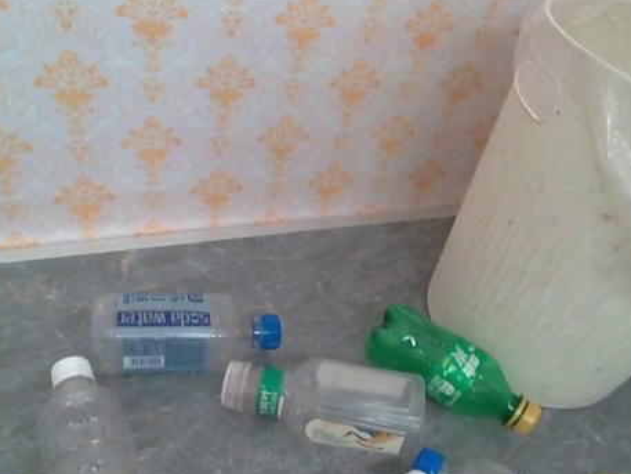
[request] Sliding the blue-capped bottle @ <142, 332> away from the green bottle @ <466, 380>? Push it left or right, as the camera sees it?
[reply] left
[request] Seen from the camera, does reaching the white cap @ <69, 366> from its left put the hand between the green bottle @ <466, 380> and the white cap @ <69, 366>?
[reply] no
